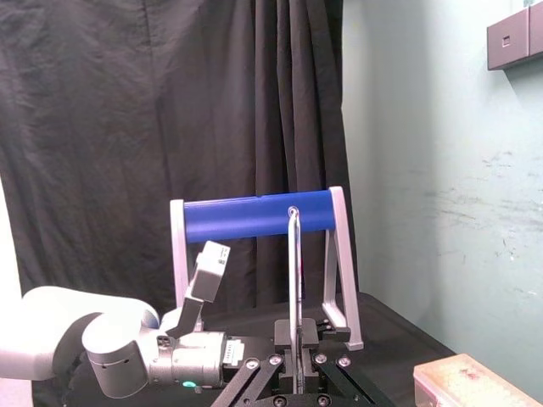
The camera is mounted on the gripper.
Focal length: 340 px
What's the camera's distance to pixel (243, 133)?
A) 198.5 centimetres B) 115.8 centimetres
B
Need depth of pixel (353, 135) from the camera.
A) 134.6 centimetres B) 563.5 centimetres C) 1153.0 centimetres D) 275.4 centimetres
A
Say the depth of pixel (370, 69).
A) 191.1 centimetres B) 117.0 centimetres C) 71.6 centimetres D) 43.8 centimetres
B
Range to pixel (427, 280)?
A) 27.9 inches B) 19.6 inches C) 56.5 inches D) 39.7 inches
D
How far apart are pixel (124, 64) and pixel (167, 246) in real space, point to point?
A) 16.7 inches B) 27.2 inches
B
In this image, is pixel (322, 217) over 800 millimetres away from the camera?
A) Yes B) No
B
